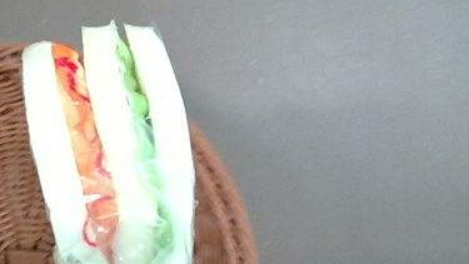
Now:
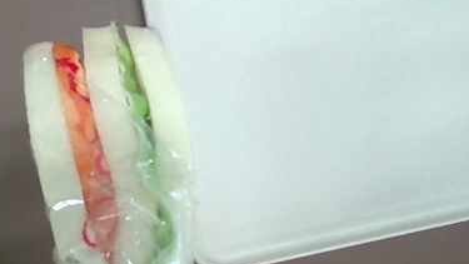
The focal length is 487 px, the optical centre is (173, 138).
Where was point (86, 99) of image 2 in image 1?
moved
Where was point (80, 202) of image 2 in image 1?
moved
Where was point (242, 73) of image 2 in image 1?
out of view
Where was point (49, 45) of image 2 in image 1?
moved
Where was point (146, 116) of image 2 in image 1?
moved
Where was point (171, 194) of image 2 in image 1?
moved
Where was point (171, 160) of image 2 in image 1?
moved
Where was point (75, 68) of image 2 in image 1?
moved
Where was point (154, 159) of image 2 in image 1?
moved
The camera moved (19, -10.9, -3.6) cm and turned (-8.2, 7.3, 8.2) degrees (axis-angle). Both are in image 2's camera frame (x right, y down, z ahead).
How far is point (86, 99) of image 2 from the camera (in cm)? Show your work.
Match in image 1: it moved, so can't triangulate
Depth ≈ 15.8 cm
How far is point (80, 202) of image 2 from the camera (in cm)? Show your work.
Match in image 1: it moved, so can't triangulate
Depth ≈ 13.6 cm
